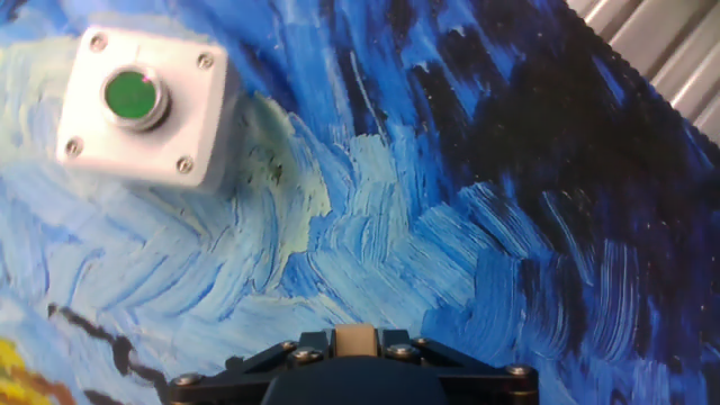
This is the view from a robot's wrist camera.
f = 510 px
Quick one: depth of the spot at pixel 431,183?
A. 142 mm
B. 66 mm
C. 308 mm
D. 30 mm

C

how far away is the spot at pixel 282,210 from the camera in this shot
A. 300 mm
B. 197 mm

A

Need depth of the spot at pixel 476,323 from the camera.
A. 777 mm
B. 300 mm
C. 187 mm
D. 483 mm

B

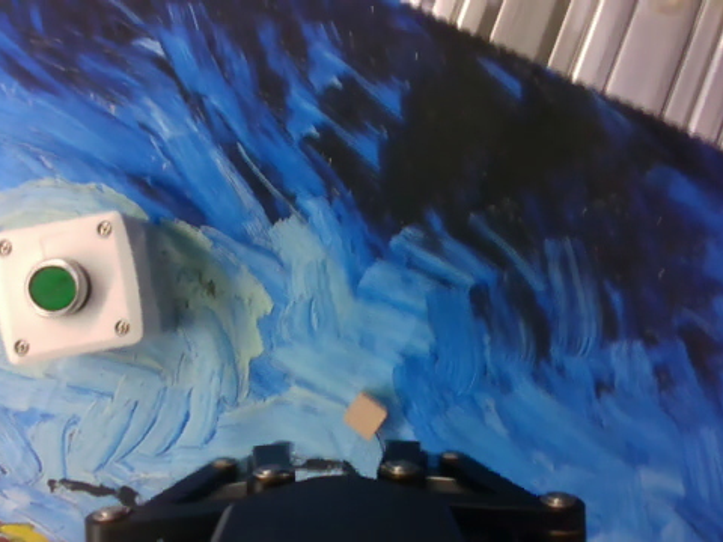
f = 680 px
Quick one: depth of the spot at pixel 173,130?
A. 411 mm
B. 587 mm
C. 288 mm

A

how far away is the spot at pixel 341,402 from the camera in this shot
A. 790 mm
B. 410 mm

B

Need depth of the spot at pixel 41,471 from the camera.
A. 254 mm
B. 1041 mm
C. 407 mm
D. 651 mm

C

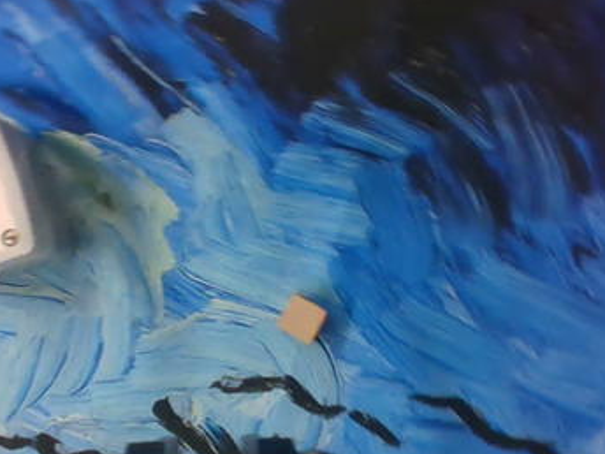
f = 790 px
Quick one: depth of the spot at pixel 241,182?
A. 99 mm
B. 203 mm
C. 848 mm
D. 415 mm

D

how far away is the spot at pixel 451,437 from the camera in this shot
A. 585 mm
B. 410 mm

B

Need depth of the spot at pixel 116,359 from the camera.
A. 861 mm
B. 408 mm
C. 593 mm

B

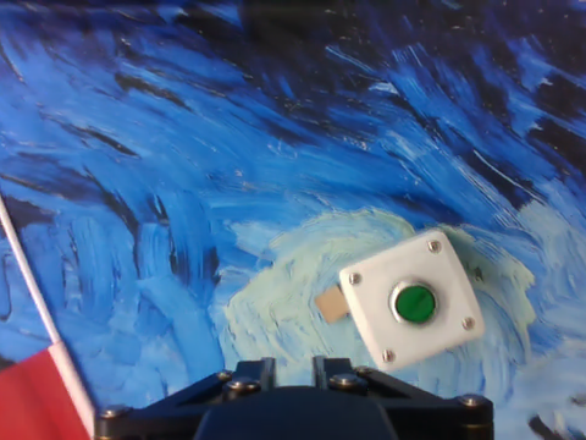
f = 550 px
Quick one: depth of the spot at pixel 122,208?
A. 405 mm
B. 202 mm

A

how far away is the spot at pixel 353,26 from the camera in this shot
A. 720 mm
B. 398 mm

B

Need depth of the spot at pixel 338,298 from the camera.
A. 860 mm
B. 390 mm
C. 579 mm
D. 1277 mm

B

